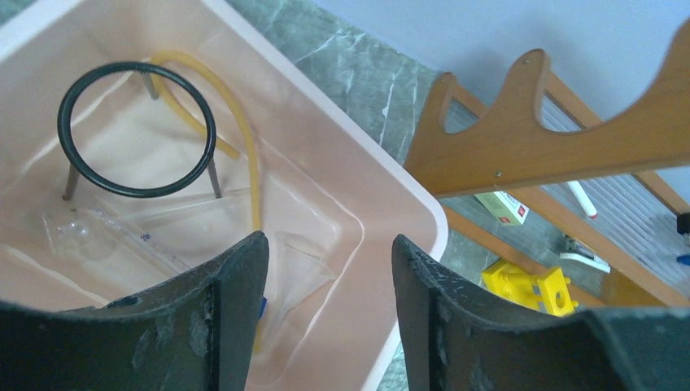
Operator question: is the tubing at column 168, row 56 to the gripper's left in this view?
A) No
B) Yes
B)
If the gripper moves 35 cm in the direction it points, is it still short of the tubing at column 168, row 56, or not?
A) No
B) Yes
A)
